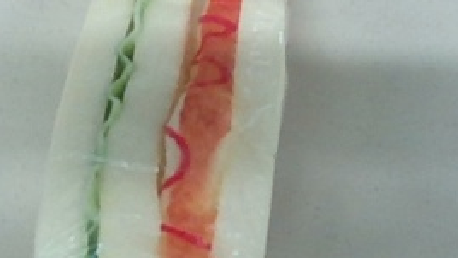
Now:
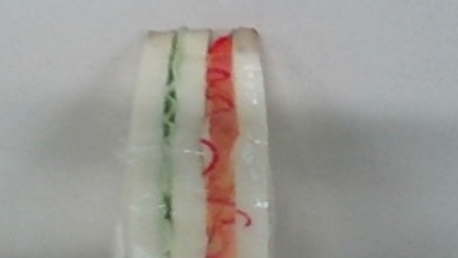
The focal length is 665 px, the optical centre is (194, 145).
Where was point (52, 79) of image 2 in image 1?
[10, 22]
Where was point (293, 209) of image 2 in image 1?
[347, 190]
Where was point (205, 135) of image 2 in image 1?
moved
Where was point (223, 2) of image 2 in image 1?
out of view
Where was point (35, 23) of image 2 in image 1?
out of view
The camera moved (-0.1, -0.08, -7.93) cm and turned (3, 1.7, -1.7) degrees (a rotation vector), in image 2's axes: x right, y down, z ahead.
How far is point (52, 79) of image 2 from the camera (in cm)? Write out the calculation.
Same point in image 1: (10, 22)
Lens distortion: small
Without the rotation = (10, 22) rotated by (-3, -1.7, 1.7) degrees = (-7, 51)
Disparity in x = -7 − 52 = -59 px
Pixels from centre = -7 − 194 = -201 px
Depth = (focal length × move right − pixels from centre × move ahead) / disparity = (665 × (-0.1) − (-201) × (-7.93)) / (-59) = (-66.5 − 1593.93) / (-59) = -1660.43 / (-59) = 28.1 cm
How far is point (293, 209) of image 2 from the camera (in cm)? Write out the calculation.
Same point in image 1: (347, 190)
Lens distortion: small
Without the rotation = (347, 190) rotated by (-3, -1.7, 1.7) degrees = (325, 229)
Disparity in x = 325 − 293 = 32 px
Pixels from centre = 325 − 194 = 131 px
Depth = (focal length × move right − pixels from centre × move ahead) / disparity = (665 × (-0.1) − 131 × (-7.93)) / 32 = (-66.5 − (-1038.83)) / 32 = 972.33 / 32 = 30.4 cm
